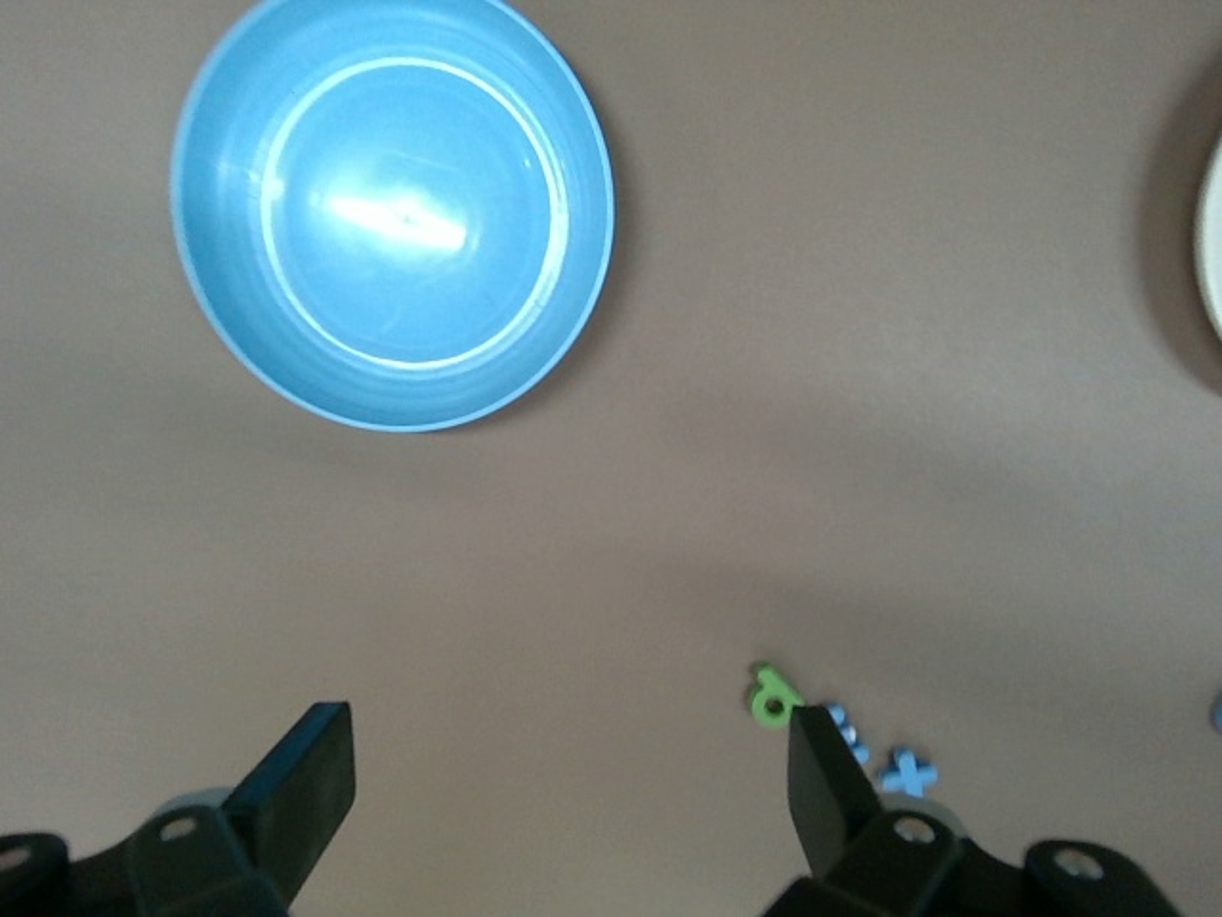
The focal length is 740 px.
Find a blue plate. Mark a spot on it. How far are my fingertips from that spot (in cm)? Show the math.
Where the fingertips would meet: at (570, 746), depth: about 16.4 cm
Blue plate: at (392, 195), depth: about 34.9 cm
Ahead = object depth - fingertip depth = 34.9 - 16.4 = 18.5 cm
Right of the fingertips: about -9.6 cm
Down from the fingertips: about -19.0 cm
Total distance = sqrt(ahead^2 + right^2 + down^2) = sqrt(18.5^2 + (-9.6)^2 + (-19.0)^2) = 28.2 cm
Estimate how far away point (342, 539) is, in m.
0.387
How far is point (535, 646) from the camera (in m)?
0.397
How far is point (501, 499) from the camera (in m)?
0.381
